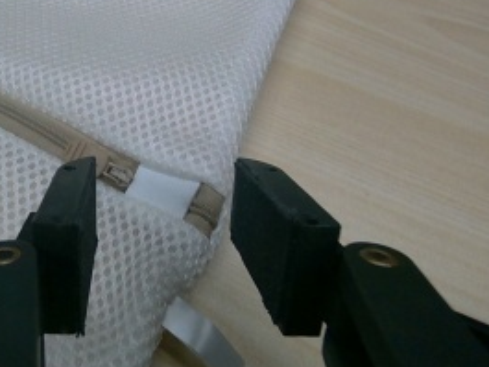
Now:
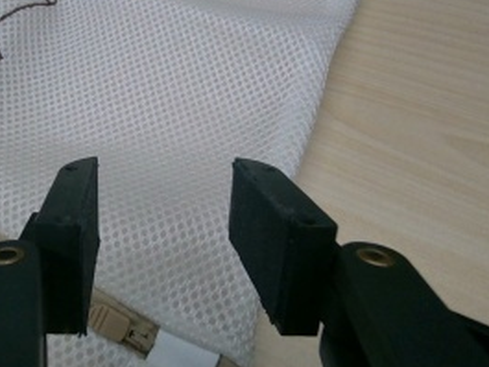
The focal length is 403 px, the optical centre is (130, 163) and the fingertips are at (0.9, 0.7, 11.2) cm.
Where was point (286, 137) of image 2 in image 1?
[271, 3]
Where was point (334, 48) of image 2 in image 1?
out of view
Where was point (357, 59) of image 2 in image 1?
out of view
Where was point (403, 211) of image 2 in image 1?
[381, 78]
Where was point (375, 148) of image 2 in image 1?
[355, 24]
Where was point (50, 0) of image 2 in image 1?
out of view
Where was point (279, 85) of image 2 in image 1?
out of view
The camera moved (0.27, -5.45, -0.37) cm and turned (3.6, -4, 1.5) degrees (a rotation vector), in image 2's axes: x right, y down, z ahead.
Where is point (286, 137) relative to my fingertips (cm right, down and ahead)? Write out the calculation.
In image 1: (271, 3)
Lens distortion: small
With the camera's turn undone = (271, 3) rotated by (-3.6, 4, -1.5) degrees = (296, 24)
Shift in y = 24 - 137 = -113 px
Pixels from centre = 24 - 163 = -139 px
Depth = (focal length × move down - pixels from centre × move ahead) / shift = (403 × (-5.45) - (-139) × (-0.37)) / (-113) = (-2196.35 - 51.43) / (-113) = -2247.78 / (-113) = 19.9 cm
Right of the camera = (x - centre x) × depth / focal length = (286 - 130) × 19.9 / 403 = 7.7 cm
Down from the camera = (y - centre y) × depth / focal length = (137 - 163) × 19.9 / 403 = -1.3 cm
From the fingertips = (right, down, depth) - fingertips = (7.7, -1.3, 19.9) - (0.9, 0.7, 11.2) = (6.8, -2.0, 8.7) cm
Between the fingers? no
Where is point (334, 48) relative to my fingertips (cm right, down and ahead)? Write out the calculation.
In image 1: out of view, so can't triangulate
Estimated depth ≈ 22.9 cm
Right of the camera = (x - centre x) × depth / focal length = (334 - 130) × 22.9 / 403 = 11.6 cm
Down from the camera = (y - centre y) × depth / focal length = (48 - 163) × 22.9 / 403 = -6.5 cm
From the fingertips = (right, down, depth) - fingertips = (11.6, -6.5, 22.9) - (0.9, 0.7, 11.2) = (10.7, -7.2, 11.7) cm
Between the fingers? no
